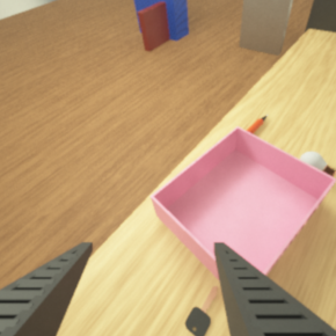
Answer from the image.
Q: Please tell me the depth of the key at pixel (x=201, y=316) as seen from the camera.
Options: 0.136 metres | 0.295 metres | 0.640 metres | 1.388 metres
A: 0.295 metres
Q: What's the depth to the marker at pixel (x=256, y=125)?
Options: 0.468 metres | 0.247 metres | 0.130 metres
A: 0.468 metres
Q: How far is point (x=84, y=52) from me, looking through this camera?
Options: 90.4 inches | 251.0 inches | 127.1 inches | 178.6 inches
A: 90.4 inches
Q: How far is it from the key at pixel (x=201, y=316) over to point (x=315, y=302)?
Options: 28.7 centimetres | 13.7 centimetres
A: 13.7 centimetres
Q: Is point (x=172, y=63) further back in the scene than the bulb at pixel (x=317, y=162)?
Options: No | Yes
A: Yes
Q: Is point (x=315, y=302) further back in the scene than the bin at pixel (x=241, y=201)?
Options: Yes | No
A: No
